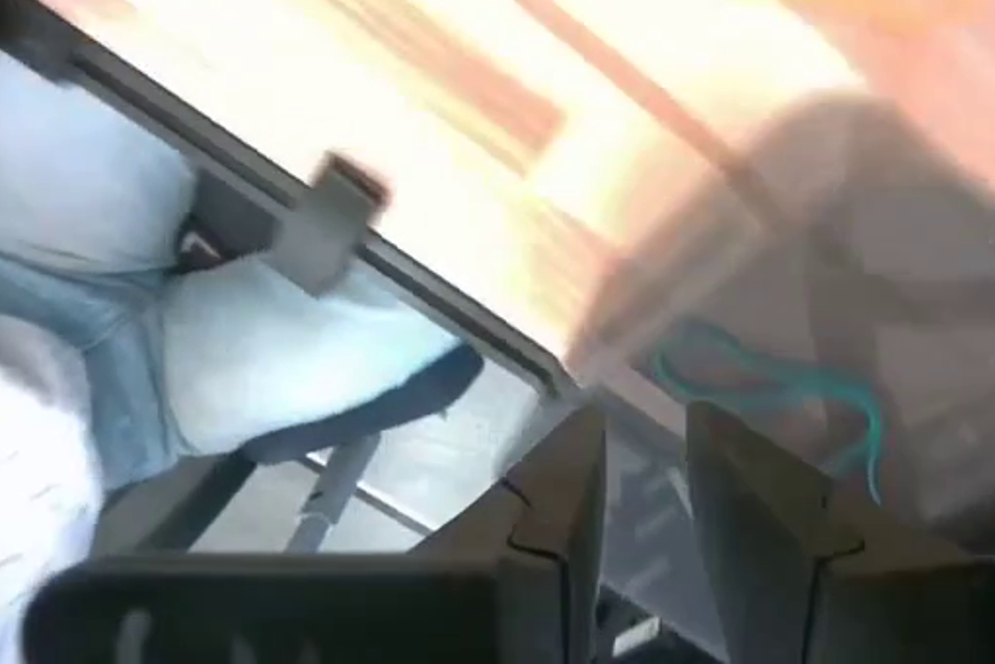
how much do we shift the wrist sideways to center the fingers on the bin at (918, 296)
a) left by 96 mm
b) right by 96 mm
b) right by 96 mm
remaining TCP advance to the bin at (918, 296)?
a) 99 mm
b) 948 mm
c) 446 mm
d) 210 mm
a) 99 mm
